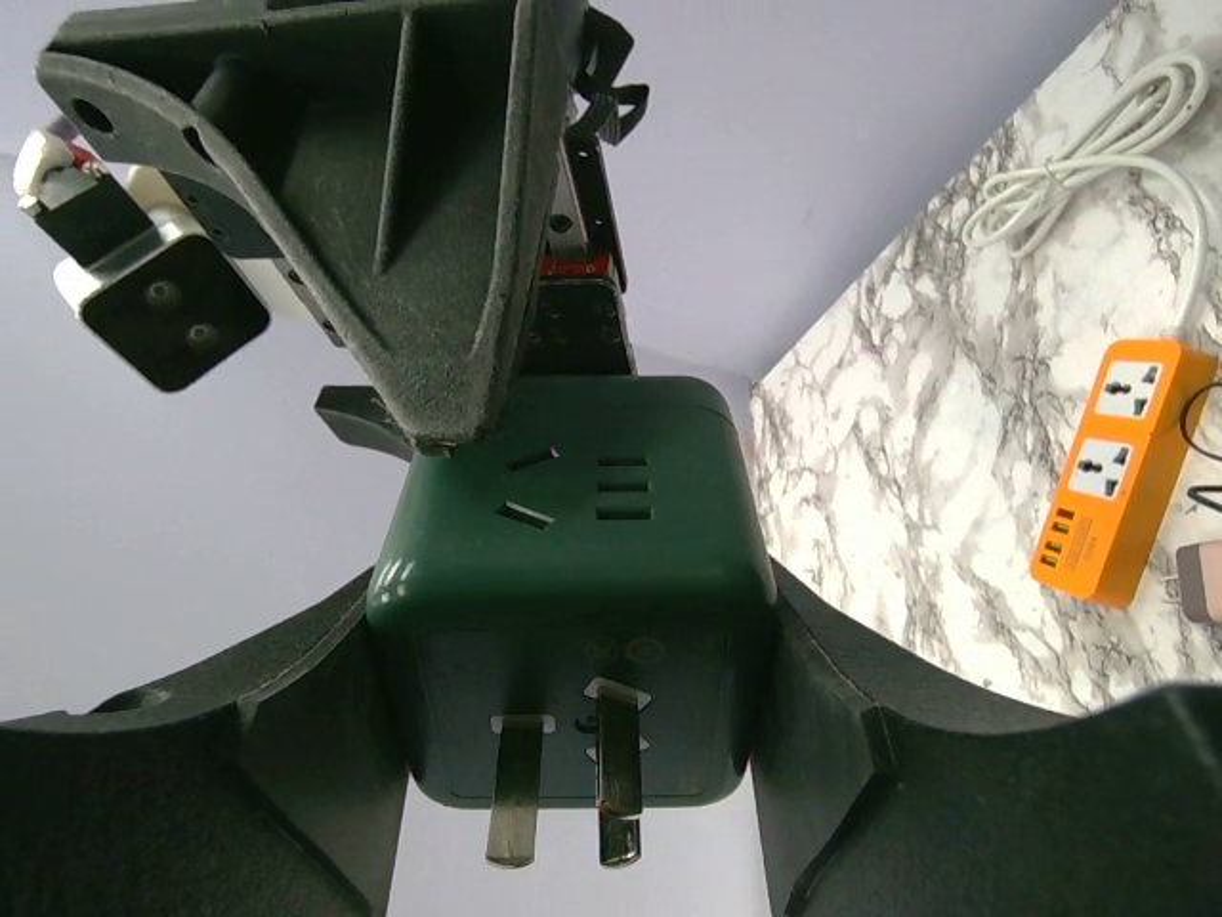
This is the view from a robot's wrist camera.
The span of the orange power strip at pixel <1127, 457> along its longest direction is 158 mm.
